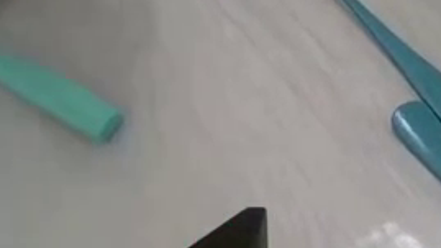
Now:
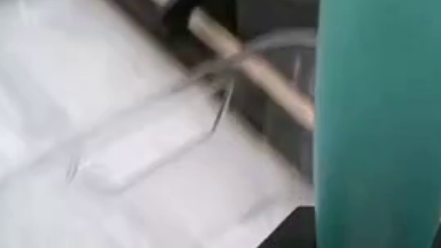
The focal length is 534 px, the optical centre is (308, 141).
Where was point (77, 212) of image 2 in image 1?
out of view
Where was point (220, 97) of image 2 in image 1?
out of view
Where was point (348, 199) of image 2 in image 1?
moved
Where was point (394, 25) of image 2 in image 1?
out of view
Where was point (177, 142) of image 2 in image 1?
out of view
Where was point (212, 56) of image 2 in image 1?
out of view
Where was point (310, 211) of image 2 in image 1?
on the gripper
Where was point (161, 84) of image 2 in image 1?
out of view
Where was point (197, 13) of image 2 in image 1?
out of view
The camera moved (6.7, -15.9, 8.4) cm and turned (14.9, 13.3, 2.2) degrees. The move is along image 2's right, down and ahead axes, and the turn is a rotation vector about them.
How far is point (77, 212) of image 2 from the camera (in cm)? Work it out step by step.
Same point in image 1: out of view, so can't triangulate
Estimated depth ≈ 30.6 cm
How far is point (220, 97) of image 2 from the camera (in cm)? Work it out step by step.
Same point in image 1: out of view, so can't triangulate
Estimated depth ≈ 36.6 cm
